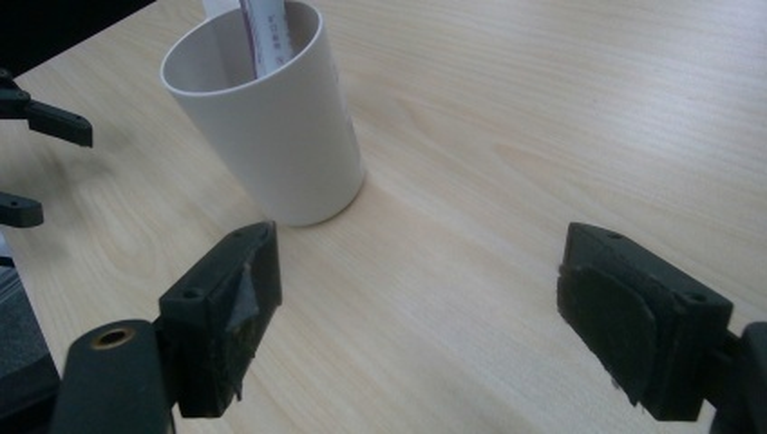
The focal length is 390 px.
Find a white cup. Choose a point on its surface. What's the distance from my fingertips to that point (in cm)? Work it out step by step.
Where the fingertips would meet: at (413, 239), depth ≈ 11.2 cm
White cup: at (272, 122), depth ≈ 16.9 cm
Forward = object depth − fingertip depth = 16.9 − 11.2 = 5.7 cm
Right of the fingertips ≈ -5.6 cm
Down from the fingertips ≈ -4.7 cm
Total distance = √(forward² + right² + down²) = √(5.7² + (-5.6)² + (-4.7)²) = 9.3 cm
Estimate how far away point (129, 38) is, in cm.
44.7
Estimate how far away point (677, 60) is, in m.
0.251
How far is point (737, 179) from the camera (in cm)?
19.2
